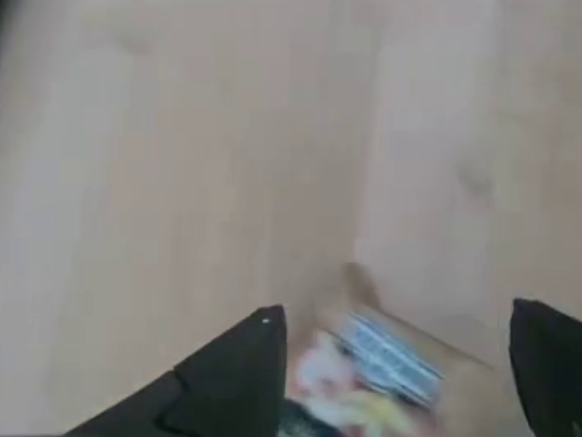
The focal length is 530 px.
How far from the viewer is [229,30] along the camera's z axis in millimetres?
216

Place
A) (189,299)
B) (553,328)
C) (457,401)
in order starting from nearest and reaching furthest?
(553,328) → (457,401) → (189,299)

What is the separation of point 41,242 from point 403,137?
5.38 inches

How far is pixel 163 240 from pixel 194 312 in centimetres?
2.9

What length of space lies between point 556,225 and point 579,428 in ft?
0.38

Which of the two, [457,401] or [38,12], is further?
[38,12]

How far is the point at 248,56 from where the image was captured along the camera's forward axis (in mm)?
211

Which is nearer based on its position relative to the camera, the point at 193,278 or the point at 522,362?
the point at 522,362

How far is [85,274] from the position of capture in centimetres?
19.4

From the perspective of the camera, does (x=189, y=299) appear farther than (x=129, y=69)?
No

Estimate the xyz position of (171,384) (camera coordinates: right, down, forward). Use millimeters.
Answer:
(-16, 22, 72)

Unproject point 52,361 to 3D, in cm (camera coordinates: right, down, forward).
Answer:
(-8.0, 4.8, 18.6)

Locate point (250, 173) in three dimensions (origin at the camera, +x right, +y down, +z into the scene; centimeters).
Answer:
(-1.4, -1.6, 19.7)

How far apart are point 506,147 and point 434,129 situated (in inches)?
1.06

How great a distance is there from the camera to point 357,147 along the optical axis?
0.20 m

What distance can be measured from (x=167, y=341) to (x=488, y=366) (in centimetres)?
10.7

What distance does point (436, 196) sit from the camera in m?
0.18

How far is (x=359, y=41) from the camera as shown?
20.7 centimetres

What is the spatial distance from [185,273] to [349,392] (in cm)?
7.0

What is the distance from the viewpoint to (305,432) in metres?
0.17

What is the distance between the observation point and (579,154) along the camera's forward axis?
0.599ft

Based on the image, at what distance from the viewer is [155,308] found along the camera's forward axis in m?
0.19

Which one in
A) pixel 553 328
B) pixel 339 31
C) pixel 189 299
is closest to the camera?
pixel 553 328
